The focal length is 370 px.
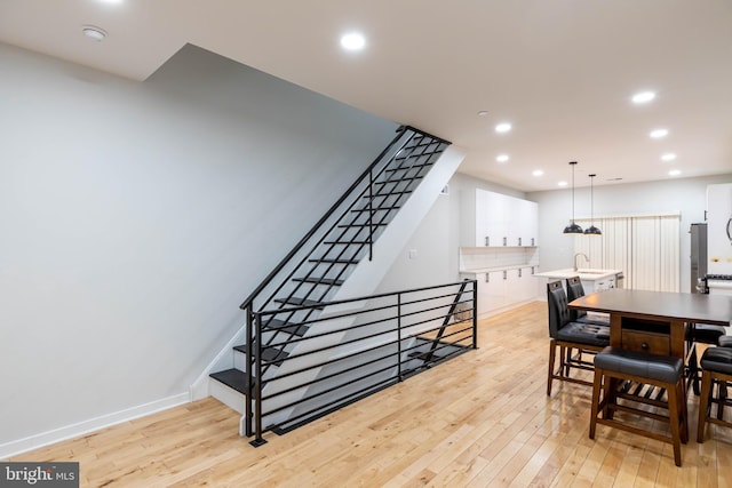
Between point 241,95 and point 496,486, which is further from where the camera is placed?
point 241,95

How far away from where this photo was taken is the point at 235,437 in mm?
2705

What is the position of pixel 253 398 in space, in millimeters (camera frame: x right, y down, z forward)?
(-862, 1181, 2859)

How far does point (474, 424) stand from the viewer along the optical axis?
2.90 m

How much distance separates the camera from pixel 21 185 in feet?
8.22

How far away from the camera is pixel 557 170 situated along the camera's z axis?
6.48 m

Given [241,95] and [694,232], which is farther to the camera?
[694,232]

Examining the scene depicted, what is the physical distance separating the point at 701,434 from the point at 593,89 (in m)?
2.71

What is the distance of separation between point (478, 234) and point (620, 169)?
8.40 ft

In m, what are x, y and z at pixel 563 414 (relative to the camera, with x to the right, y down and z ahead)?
(1.62, 1.40, 3.07)

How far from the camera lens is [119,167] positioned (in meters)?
2.92

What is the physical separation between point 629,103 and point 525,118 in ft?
2.89

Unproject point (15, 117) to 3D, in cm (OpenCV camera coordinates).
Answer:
(-233, -84, 248)

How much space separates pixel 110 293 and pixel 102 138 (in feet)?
3.87

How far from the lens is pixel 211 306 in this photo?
3498mm

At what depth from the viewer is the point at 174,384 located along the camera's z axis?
3.27m

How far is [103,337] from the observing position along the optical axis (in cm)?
288

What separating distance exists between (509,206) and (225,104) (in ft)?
19.3

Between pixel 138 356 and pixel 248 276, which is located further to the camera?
pixel 248 276

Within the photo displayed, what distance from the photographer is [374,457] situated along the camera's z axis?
96.3 inches

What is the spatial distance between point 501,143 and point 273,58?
10.5ft

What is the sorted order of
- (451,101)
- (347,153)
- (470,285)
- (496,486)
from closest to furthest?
(496,486) → (451,101) → (347,153) → (470,285)

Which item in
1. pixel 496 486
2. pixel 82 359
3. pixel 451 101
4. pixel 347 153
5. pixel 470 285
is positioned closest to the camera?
pixel 496 486
